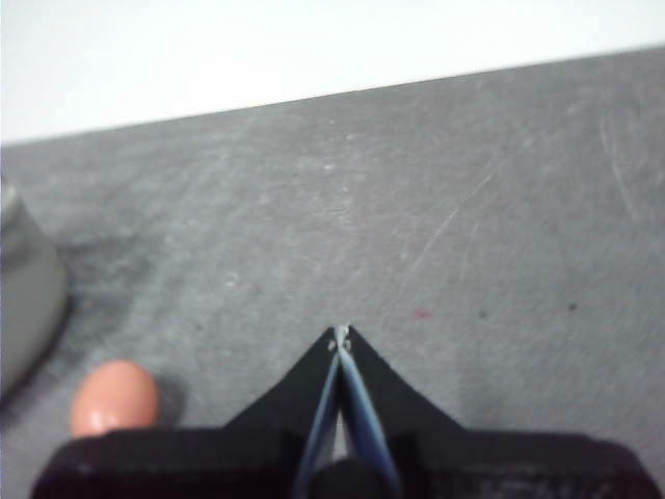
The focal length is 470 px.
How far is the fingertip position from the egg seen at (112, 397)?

The egg seen at (112, 397) is 15.6 cm away.

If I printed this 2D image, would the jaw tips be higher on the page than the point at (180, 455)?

Yes.

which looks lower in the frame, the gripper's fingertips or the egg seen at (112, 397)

In the frame, the egg seen at (112, 397) appears lower than the gripper's fingertips.

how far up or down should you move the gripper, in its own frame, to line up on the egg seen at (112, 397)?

Shift 8.0 cm down.

